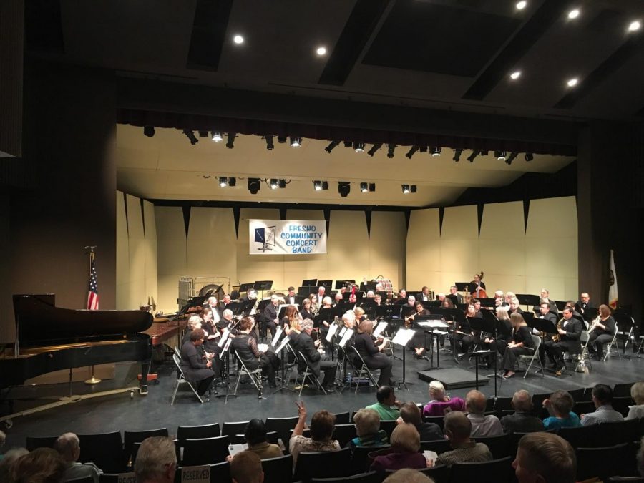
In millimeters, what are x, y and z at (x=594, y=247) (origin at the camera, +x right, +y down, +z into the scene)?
(7322, 173, 12531)

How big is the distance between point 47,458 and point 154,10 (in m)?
7.20

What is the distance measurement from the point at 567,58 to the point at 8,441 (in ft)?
39.0

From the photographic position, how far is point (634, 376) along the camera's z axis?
29.5 feet

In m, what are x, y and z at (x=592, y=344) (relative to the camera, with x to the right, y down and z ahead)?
(6.09, 2.32, 10.48)

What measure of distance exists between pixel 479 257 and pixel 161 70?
44.2 ft

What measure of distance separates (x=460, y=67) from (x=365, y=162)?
509 centimetres

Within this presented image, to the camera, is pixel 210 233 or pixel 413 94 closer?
pixel 413 94

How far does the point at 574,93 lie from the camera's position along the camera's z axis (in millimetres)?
11305

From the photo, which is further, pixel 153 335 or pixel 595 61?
pixel 595 61

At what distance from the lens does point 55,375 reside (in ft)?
27.7

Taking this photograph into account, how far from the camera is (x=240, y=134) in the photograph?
12.1m

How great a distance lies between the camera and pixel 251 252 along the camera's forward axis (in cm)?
1789

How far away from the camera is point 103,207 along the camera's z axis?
8578 millimetres

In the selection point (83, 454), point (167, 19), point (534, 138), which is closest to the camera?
point (83, 454)

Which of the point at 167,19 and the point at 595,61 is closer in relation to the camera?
the point at 167,19

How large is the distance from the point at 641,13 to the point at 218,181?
39.0 feet

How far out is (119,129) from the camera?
1095 cm

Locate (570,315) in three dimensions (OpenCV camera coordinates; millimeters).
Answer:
(5061, 1515, 9484)

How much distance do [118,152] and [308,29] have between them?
6.50 m

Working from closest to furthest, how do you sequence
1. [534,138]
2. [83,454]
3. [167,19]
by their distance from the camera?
[83,454]
[167,19]
[534,138]

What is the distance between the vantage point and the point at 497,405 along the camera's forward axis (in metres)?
5.48

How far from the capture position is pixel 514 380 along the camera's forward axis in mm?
8867
